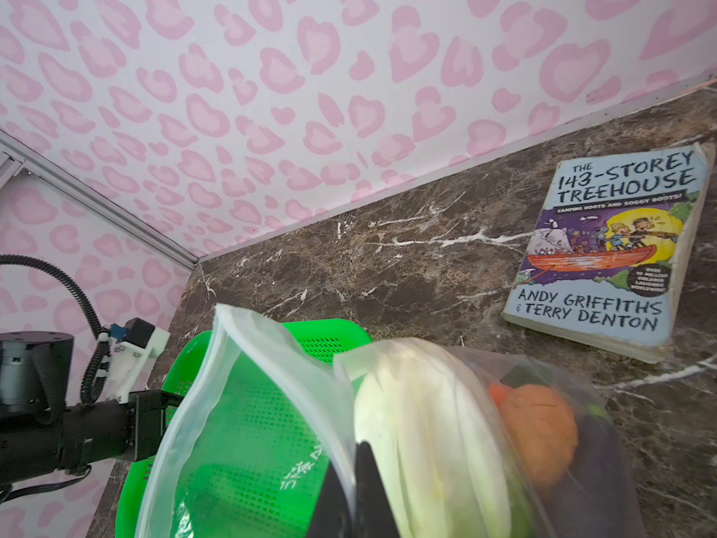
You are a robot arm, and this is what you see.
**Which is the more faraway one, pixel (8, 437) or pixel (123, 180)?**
Pixel (123, 180) sits farther back.

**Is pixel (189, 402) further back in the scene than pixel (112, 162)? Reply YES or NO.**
NO

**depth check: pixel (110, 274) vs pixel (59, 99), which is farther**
Pixel (110, 274), it's more distant.

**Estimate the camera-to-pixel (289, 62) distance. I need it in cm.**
Pixel (289, 62) sits about 45.5 cm away.

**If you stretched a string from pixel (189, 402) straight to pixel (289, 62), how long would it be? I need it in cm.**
It comes to 45.5 cm.

